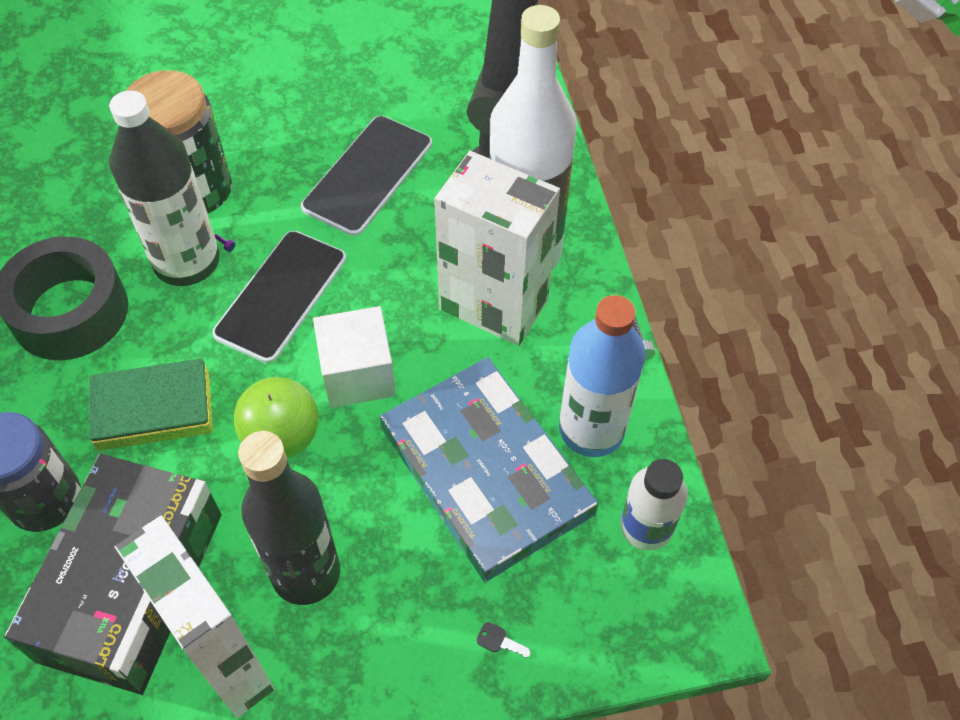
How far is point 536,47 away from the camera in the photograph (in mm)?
861

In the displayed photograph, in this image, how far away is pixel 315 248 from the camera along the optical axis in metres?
1.100

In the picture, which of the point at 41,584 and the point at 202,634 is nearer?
the point at 202,634

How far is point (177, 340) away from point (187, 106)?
0.224m

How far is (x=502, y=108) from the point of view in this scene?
0.931m

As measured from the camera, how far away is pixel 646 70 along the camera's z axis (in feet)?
8.191

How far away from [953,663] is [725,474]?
48.0cm

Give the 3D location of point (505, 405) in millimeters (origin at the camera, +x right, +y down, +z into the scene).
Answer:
(23, 41, 985)

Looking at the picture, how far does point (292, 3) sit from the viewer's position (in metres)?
1.301

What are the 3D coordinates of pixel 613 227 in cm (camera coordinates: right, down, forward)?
(13.9, -13.8, 112.7)

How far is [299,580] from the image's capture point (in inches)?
34.00

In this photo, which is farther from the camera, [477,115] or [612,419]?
[477,115]

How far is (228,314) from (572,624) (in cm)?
44.5

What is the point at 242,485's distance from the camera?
0.971 m

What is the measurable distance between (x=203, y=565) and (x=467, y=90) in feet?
1.999

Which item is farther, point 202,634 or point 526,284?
point 526,284

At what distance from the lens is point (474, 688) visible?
879mm

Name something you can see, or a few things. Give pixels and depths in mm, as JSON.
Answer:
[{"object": "phone", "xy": [366, 175], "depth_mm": 1151}, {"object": "bottle", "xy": [654, 505], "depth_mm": 876}]
